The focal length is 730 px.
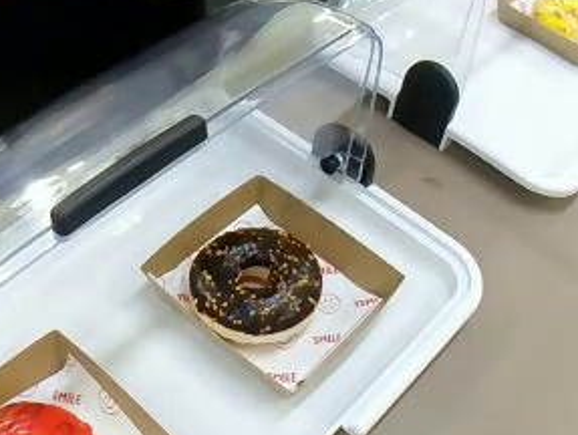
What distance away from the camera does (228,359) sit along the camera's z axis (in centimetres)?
48.9

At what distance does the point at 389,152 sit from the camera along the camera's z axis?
646 mm

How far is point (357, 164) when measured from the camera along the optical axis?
0.557m

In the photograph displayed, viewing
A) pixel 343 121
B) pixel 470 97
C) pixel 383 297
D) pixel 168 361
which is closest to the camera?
pixel 168 361

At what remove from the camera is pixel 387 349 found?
505 mm

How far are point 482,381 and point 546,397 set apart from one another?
0.052 meters

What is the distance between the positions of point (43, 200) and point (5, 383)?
16.7 centimetres

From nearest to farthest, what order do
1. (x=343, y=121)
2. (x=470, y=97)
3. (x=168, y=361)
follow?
(x=168, y=361) → (x=343, y=121) → (x=470, y=97)

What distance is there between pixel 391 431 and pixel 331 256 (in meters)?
0.141

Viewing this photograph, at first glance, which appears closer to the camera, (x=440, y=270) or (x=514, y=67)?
(x=440, y=270)

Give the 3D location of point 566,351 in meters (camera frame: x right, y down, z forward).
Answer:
(0.217, 0.099, 0.533)

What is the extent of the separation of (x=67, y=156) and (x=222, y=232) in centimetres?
20.5

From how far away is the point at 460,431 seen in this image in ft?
1.574

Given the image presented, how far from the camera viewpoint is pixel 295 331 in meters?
0.493

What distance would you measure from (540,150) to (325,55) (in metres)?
0.306

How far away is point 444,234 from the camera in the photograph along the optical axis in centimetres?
55.4

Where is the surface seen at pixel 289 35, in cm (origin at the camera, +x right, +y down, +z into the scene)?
(0.1, -11.5, 45.1)

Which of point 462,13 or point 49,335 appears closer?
point 49,335

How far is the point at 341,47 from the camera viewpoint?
1.500 ft

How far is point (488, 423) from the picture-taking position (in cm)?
48.6

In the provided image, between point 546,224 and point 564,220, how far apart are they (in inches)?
0.85

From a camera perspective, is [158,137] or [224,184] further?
[224,184]

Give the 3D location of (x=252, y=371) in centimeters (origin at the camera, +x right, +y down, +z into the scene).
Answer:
(-2.3, 10.0, 46.8)
